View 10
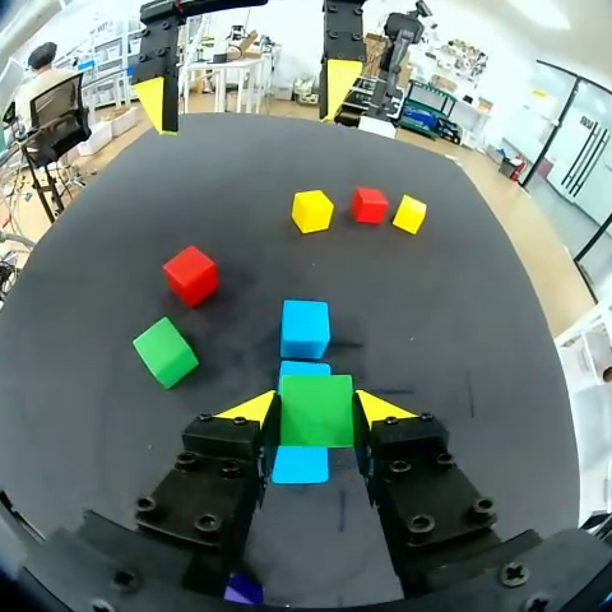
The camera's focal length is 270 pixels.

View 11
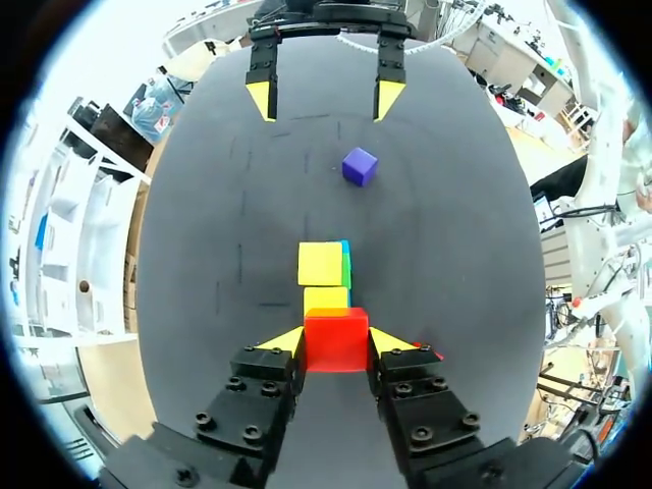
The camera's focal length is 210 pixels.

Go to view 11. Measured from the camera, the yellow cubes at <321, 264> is 6 inches away.
